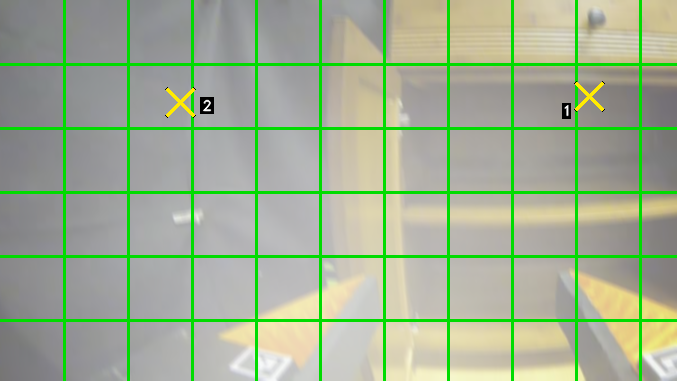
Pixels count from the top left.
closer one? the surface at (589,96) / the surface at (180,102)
The surface at (589,96).
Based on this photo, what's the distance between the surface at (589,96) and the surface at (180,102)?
109.0 centimeters.
